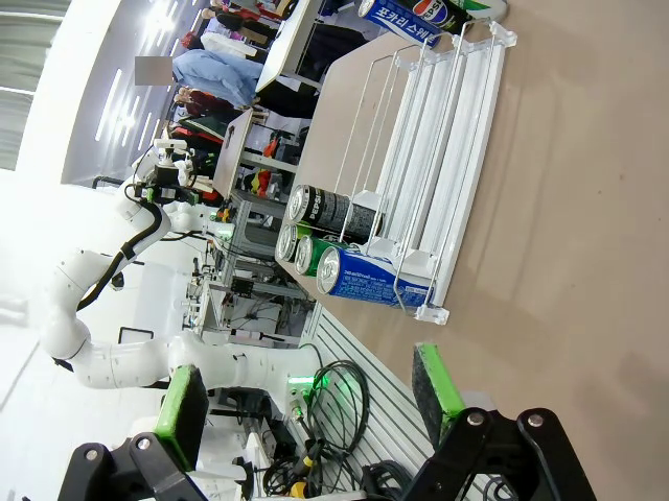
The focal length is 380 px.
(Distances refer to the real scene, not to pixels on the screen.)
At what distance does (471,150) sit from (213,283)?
263.0 cm

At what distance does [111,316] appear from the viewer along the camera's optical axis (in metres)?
2.839

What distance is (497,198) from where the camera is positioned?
1.282ft

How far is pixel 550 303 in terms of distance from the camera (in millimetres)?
307

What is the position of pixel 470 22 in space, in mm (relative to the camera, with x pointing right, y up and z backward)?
(193, 343, -447)

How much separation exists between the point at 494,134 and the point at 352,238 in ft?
0.877

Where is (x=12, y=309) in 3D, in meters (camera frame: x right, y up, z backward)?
(-3.963, -0.598, -3.392)

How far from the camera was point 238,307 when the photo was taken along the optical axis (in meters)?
3.383

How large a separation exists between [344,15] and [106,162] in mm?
3914

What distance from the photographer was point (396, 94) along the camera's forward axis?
62.7 centimetres

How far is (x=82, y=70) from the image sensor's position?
10.712 feet

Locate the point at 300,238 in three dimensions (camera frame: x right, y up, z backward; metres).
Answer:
(-0.050, 0.031, -0.526)

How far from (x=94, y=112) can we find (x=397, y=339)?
5.056 metres

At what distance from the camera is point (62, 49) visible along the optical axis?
3.039 m

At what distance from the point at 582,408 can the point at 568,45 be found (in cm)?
36.8

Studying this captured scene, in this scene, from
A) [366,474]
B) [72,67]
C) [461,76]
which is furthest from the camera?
[72,67]

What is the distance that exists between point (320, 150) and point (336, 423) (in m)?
0.666

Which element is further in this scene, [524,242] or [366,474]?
[366,474]

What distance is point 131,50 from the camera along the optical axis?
420.2 centimetres

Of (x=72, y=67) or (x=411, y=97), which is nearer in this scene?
(x=411, y=97)

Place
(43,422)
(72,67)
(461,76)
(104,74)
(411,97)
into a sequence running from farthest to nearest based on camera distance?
(104,74)
(72,67)
(43,422)
(411,97)
(461,76)

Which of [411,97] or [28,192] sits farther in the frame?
[28,192]

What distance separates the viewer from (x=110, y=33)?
3.408 meters
